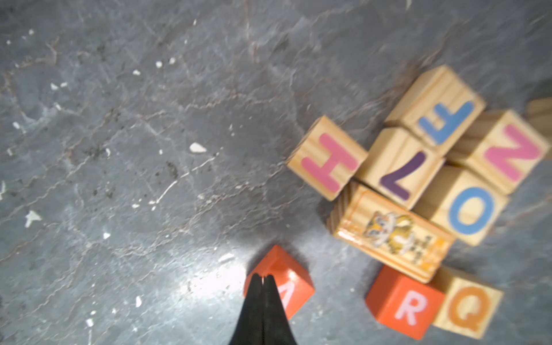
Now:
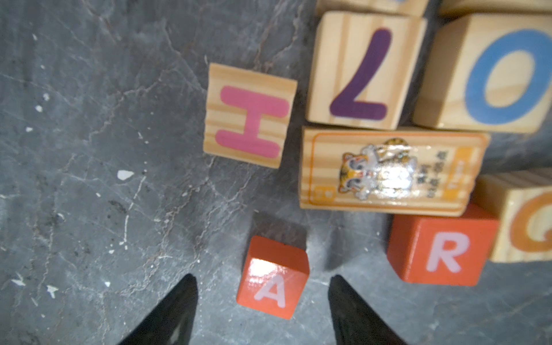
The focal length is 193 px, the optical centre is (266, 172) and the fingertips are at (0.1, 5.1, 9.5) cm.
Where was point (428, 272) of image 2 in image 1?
[395, 319]
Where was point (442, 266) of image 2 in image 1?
[405, 317]
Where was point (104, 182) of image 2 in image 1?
[174, 145]
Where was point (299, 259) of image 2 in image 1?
[307, 277]
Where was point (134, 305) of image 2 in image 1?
[120, 268]
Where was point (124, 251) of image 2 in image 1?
[148, 210]
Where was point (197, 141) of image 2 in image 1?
[272, 153]
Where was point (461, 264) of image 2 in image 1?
[416, 320]
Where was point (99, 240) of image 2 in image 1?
[130, 191]
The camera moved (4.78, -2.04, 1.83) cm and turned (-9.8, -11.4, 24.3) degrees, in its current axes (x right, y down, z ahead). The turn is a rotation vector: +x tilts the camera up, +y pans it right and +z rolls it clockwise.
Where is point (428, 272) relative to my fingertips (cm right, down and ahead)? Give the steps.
In image 1: (395, 319)
Lens distortion: small
Corrected for the turn = (395, 319) rotated by (9.8, 11.4, -24.3) degrees = (494, 218)
Disparity in x = 494 - 428 = 66 px
Pixels from centre = 494 - 266 = 228 px
Depth = (focal length * move right - pixels from centre * move ahead) / disparity = (193 * 4.78 - 228 * 1.83) / 66 = (922.54 - 417.24) / 66 = 505.3 / 66 = 7.7 cm
Right of the camera: about 6.5 cm
Down from the camera: about 3.7 cm
From the fingertips = (right, down, depth) - fingertips = (6.5, 3.7, 7.7) - (0.1, 5.1, 9.5) = (6.4, -1.4, -1.8) cm
If I closed now, would that point be between the fingertips? no
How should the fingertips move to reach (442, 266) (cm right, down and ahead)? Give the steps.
In image 1: (405, 317)
Lens distortion: small
Corrected for the turn = (405, 317) rotated by (9.8, 11.4, -24.3) degrees = (507, 213)
Disparity in x = 507 - 442 = 65 px
Pixels from centre = 507 - 266 = 241 px
Depth = (focal length * move right - pixels from centre * move ahead) / disparity = (193 * 4.78 - 241 * 1.83) / 65 = (922.54 - 441.03) / 65 = 481.51 / 65 = 7.4 cm
Right of the camera: about 6.8 cm
Down from the camera: about 3.4 cm
From the fingertips = (right, down, depth) - fingertips = (6.8, 3.4, 7.4) - (0.1, 5.1, 9.5) = (6.7, -1.7, -2.1) cm
If I closed now, would that point be between the fingertips? no
